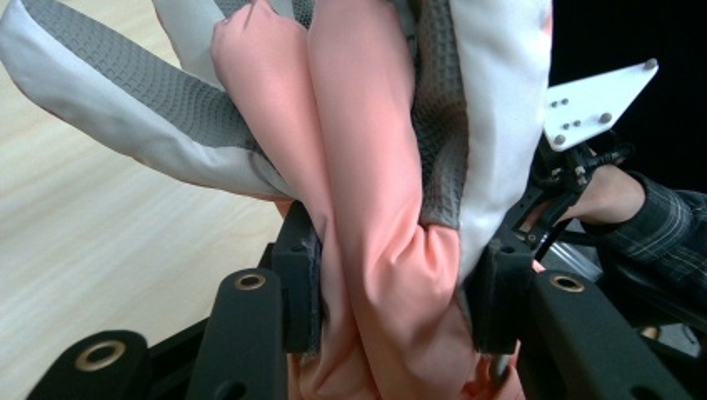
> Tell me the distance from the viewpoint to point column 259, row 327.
5.7 centimetres
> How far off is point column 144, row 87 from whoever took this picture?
8.3 centimetres
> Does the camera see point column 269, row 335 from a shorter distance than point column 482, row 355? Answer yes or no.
yes
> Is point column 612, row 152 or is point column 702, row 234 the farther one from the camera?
point column 702, row 234
